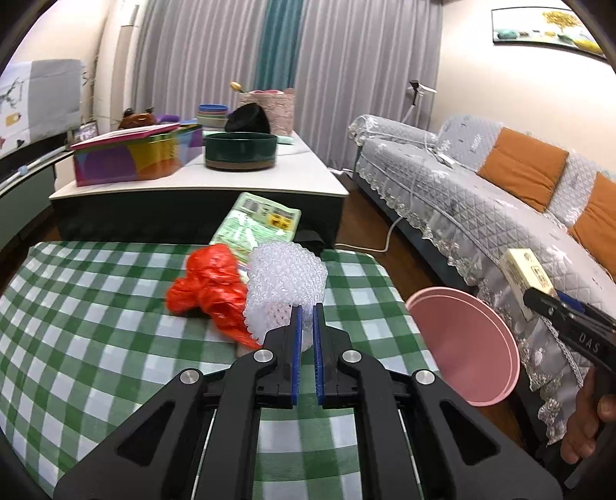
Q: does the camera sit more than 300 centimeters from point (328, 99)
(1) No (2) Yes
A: (1) No
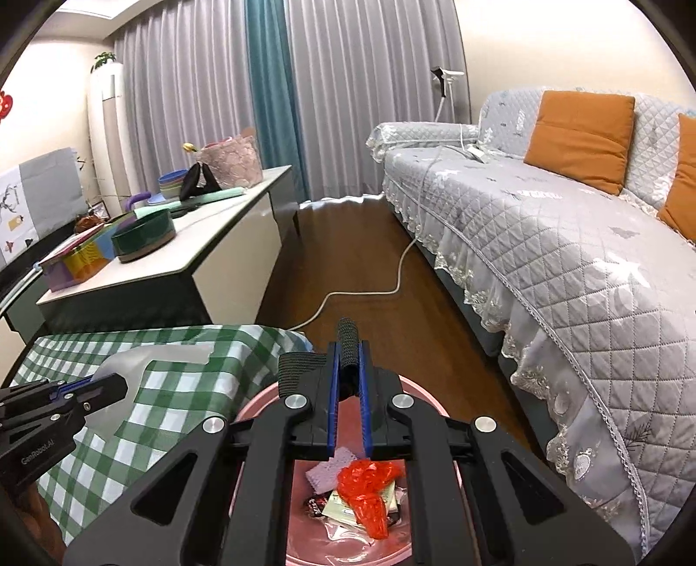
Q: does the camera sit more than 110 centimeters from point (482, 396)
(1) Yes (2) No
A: (2) No
